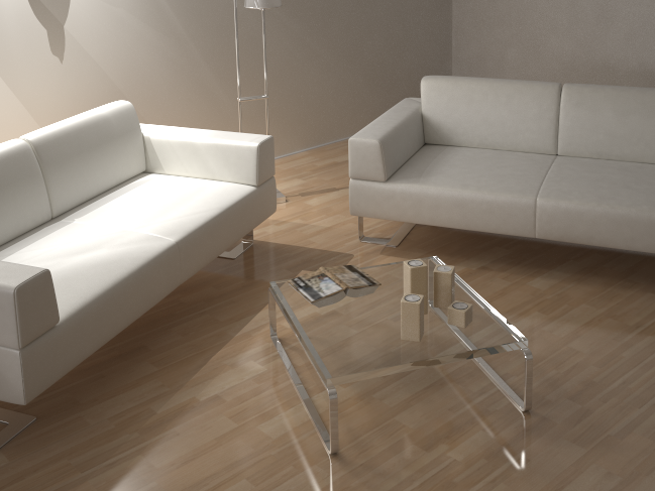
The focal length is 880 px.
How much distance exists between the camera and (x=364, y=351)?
9.83ft

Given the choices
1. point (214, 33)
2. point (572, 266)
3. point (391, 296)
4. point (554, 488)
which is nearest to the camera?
point (554, 488)

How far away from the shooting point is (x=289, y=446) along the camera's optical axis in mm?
2979

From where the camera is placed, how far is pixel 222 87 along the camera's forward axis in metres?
5.35

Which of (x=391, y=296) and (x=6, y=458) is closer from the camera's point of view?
(x=6, y=458)

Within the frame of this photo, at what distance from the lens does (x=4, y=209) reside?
11.5 feet

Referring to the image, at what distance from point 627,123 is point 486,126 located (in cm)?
68

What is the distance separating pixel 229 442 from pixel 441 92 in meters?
2.28

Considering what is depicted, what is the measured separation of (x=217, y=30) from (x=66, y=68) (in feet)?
3.25

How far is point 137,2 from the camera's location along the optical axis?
15.7 feet

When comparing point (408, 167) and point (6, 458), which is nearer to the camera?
point (6, 458)

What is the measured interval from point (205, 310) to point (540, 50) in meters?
3.45

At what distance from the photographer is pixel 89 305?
121 inches

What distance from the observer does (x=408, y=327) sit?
303cm

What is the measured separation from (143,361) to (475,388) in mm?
1230

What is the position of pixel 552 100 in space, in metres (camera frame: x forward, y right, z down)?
(4.36, 1.13, -0.72)

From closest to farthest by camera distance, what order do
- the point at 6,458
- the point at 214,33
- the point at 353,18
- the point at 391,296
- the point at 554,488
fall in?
the point at 554,488
the point at 6,458
the point at 391,296
the point at 214,33
the point at 353,18

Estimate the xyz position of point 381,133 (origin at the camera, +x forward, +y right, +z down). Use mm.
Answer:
(4186, 259, -526)

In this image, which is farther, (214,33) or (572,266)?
(214,33)

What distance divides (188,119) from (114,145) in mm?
1194

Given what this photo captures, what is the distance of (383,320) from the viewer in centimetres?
319

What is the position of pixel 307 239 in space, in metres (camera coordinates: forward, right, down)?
(4.53, -0.10, -0.03)

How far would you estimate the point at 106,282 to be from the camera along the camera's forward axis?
321 centimetres
